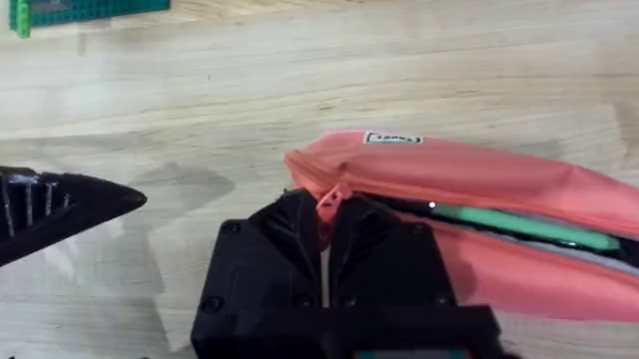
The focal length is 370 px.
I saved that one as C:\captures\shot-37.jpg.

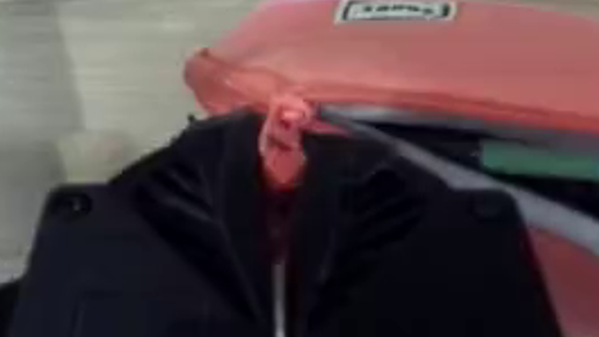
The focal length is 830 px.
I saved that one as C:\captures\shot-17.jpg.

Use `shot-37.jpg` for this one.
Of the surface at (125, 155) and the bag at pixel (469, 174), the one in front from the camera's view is the bag at pixel (469, 174).
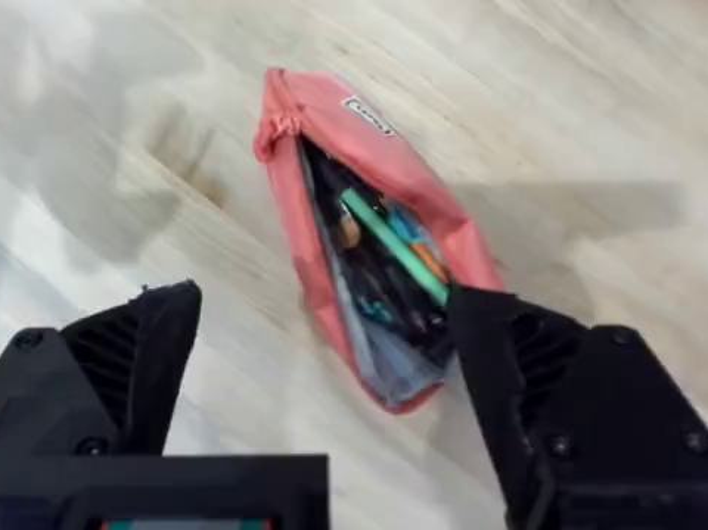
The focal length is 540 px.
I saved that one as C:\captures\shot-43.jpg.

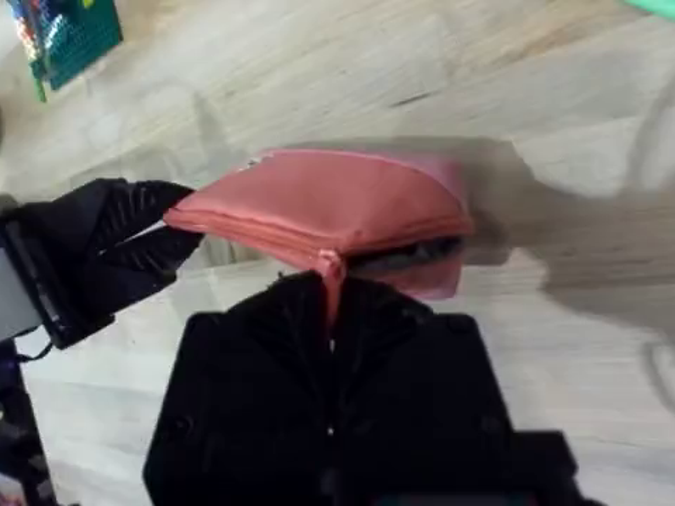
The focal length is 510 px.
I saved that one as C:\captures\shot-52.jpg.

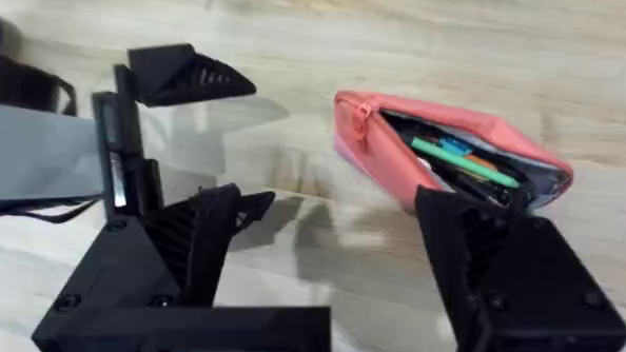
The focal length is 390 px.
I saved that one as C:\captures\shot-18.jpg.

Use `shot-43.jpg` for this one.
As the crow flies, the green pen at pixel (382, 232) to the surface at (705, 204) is 8.2 in.
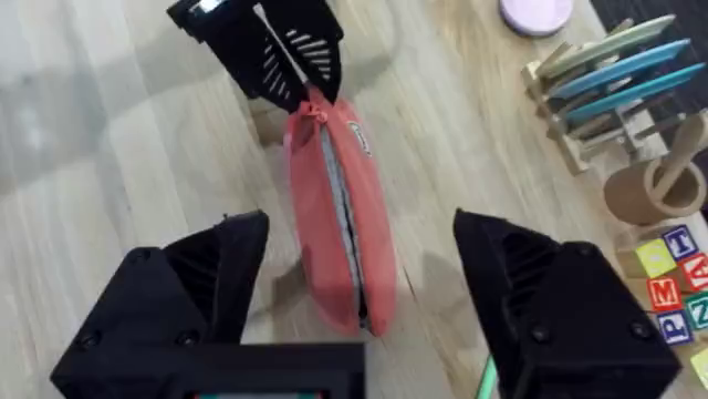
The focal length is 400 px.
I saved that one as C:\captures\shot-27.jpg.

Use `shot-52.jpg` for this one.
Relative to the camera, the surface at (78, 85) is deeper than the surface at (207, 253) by 3.0 in.
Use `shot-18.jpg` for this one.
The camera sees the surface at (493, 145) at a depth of 13.2 in.
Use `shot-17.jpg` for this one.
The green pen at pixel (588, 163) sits 8.0 in from the camera.
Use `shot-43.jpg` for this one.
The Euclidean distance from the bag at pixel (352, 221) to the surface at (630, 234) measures 7.2 in.
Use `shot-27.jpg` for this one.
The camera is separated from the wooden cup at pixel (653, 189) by 14.4 in.
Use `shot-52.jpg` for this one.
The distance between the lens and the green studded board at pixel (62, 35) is 22.4 in.
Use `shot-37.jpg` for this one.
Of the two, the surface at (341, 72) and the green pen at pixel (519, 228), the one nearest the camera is the green pen at pixel (519, 228).
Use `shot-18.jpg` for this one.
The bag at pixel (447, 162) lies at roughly 14.9 in from the camera.
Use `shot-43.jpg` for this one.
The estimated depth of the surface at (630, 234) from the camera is 14.4 in.
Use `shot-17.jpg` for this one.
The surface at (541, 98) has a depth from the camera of 8.0 in.
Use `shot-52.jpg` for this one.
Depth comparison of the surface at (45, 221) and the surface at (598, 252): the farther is the surface at (45, 221).
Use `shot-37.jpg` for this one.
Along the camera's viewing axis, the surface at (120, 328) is 11.7 in out.
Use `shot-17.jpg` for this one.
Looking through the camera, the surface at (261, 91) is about 8.3 in away.
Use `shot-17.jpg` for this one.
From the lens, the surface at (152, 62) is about 12.6 in away.
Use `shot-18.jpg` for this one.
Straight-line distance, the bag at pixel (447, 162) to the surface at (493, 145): 2.0 in.
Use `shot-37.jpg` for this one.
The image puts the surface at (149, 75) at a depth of 12.2 in.
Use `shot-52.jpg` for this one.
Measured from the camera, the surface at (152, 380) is 24.0 in away.
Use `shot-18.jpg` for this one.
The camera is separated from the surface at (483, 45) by 16.8 in.
